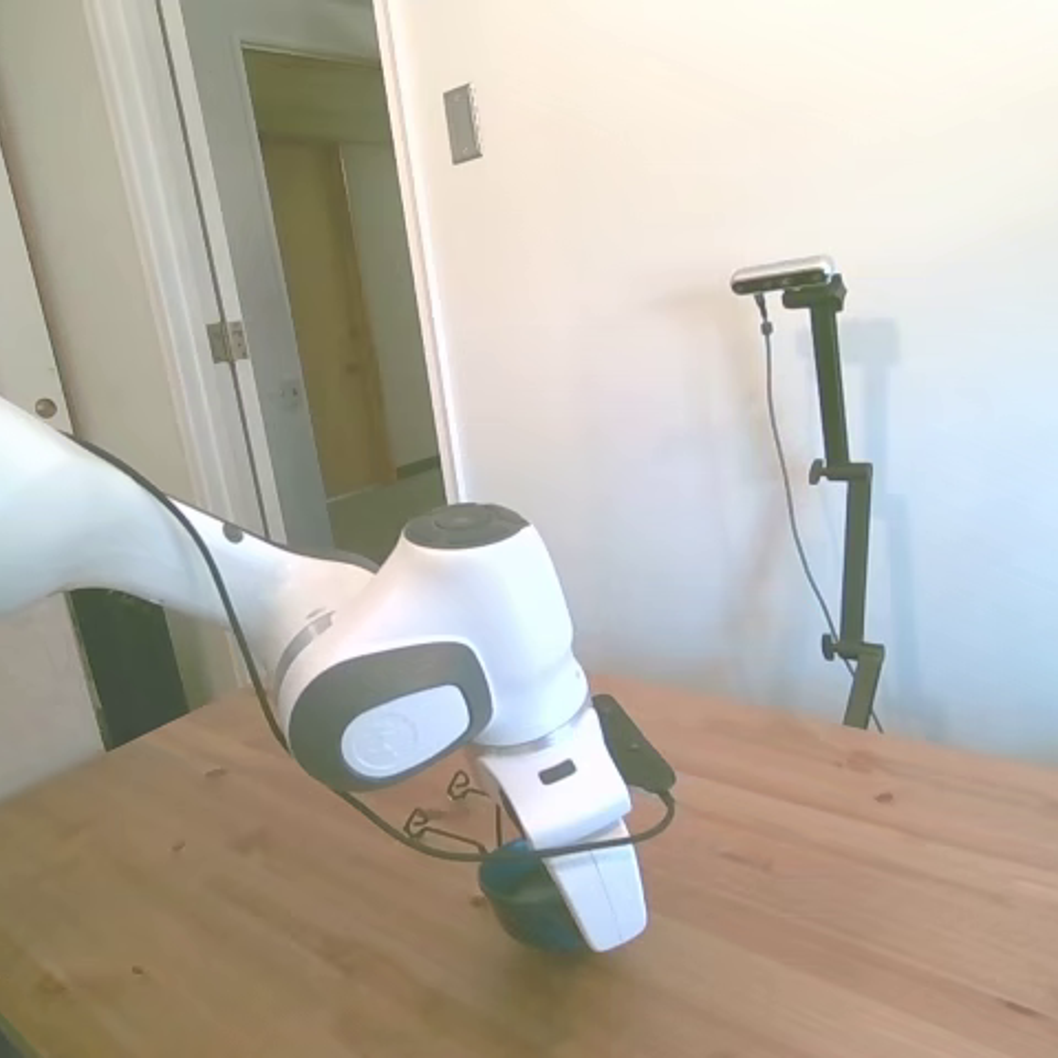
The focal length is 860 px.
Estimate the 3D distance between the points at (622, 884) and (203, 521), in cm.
32.2
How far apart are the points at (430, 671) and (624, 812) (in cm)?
13.9
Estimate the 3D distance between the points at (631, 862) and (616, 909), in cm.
2.8
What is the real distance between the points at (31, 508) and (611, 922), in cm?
37.3
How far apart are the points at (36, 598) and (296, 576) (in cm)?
16.6
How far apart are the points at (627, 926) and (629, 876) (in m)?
0.033
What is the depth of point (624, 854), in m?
0.486
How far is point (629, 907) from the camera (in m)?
0.492
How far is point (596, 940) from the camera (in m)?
0.492
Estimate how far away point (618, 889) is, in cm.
48.7
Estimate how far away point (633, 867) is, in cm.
48.7
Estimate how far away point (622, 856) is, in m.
0.486
